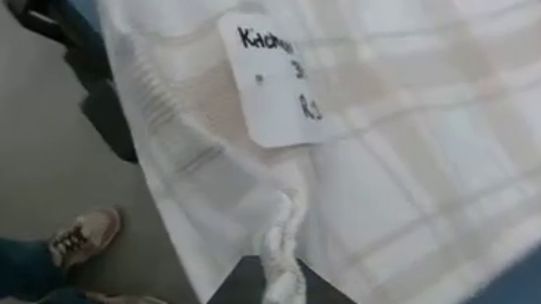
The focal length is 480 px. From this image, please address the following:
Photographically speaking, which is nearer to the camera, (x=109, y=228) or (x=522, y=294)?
(x=522, y=294)

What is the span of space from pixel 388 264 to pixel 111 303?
1133 millimetres

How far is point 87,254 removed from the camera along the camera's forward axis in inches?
47.59

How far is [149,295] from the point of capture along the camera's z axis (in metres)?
1.174

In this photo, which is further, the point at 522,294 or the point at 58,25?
the point at 58,25

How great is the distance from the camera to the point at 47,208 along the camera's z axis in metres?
1.272

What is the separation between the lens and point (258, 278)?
0.297 ft

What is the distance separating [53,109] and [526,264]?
1299 mm

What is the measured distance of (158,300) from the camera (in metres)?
1.160

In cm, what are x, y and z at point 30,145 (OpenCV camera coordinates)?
(-68.4, -2.0, 130.9)

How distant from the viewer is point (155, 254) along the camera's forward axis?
117.9 centimetres

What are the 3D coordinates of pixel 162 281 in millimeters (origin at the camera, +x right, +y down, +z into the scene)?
(-273, 326, 1169)

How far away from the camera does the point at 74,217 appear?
1246mm

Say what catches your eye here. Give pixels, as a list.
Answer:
- white label [283, 80]

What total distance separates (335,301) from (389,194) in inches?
5.06

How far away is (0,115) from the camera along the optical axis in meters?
1.350

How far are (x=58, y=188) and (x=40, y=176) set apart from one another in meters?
0.070
